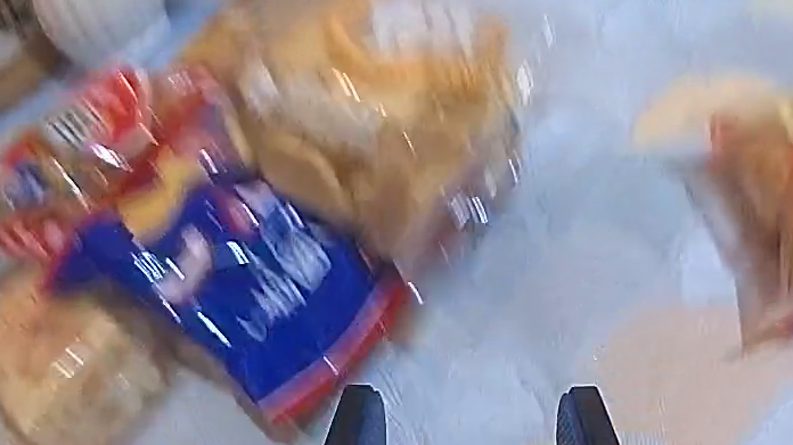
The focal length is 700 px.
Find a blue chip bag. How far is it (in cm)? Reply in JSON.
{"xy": [285, 302], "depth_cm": 17.6}
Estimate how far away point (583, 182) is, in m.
0.216
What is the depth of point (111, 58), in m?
0.435
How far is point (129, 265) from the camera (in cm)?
17.2
